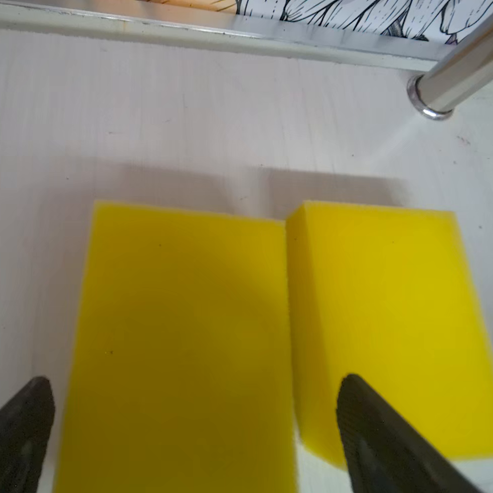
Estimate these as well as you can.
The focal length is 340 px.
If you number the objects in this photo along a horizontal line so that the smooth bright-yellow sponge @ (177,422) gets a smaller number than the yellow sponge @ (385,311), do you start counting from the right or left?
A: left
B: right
A
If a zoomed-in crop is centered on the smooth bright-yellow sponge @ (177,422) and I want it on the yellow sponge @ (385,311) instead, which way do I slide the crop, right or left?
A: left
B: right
B
